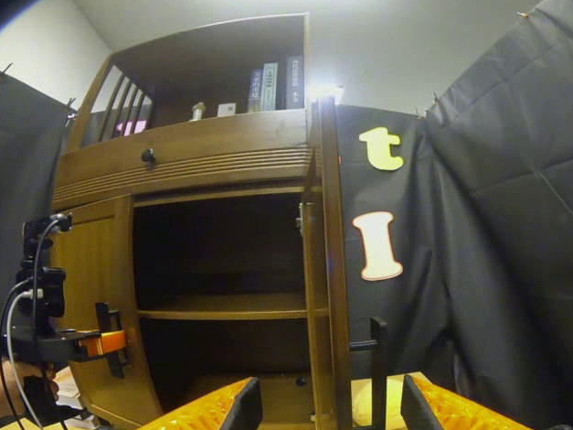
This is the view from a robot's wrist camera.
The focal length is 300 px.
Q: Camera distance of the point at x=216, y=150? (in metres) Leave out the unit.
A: 0.487
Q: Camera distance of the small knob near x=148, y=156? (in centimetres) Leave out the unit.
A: 48.4
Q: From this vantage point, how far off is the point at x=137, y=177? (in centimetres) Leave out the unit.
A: 48.9
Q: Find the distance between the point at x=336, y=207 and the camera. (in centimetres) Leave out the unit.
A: 17.3
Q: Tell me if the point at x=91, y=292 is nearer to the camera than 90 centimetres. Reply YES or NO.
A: YES.
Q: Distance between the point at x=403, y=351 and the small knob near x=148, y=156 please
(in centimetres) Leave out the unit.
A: 117.0
